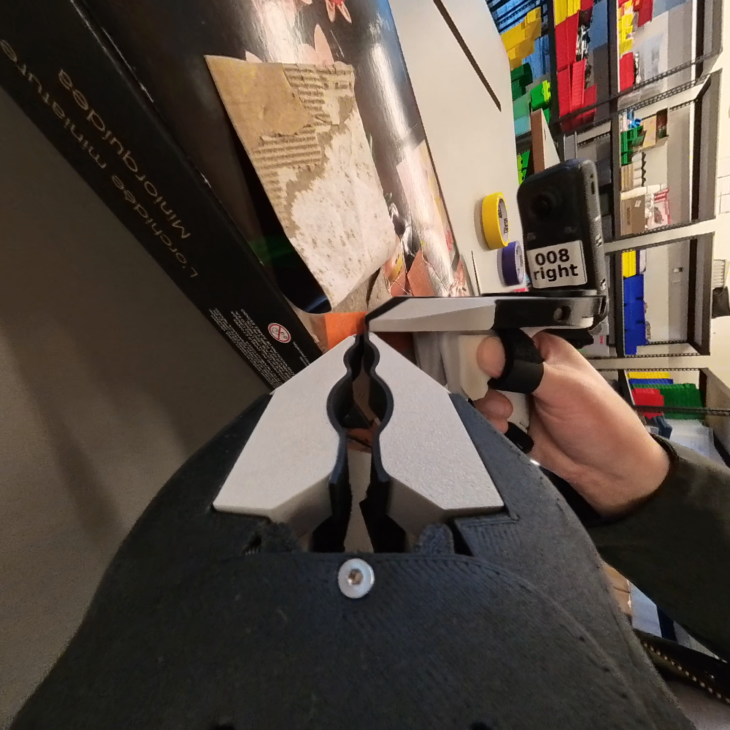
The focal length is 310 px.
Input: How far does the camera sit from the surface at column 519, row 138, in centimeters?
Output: It's 356 centimeters away.
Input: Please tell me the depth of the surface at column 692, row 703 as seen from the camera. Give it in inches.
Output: Around 8 inches.
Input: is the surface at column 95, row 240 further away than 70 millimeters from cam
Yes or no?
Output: Yes.
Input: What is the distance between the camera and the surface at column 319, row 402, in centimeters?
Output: Depth: 9 centimeters.
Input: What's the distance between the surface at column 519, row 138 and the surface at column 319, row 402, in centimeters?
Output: It comes to 472 centimeters.
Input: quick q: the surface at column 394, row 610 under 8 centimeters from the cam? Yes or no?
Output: Yes.
